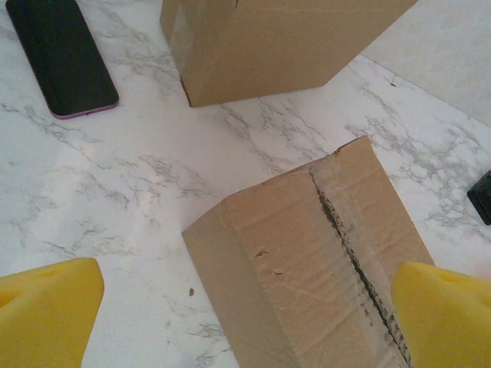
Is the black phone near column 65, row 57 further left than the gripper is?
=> Yes.
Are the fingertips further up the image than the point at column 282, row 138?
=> No.
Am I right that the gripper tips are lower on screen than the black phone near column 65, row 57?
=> Yes.
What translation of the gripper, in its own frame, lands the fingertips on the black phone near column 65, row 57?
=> 20.3 cm to the left, 3.1 cm up, 28.1 cm forward.
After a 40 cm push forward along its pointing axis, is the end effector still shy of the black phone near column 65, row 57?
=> No.
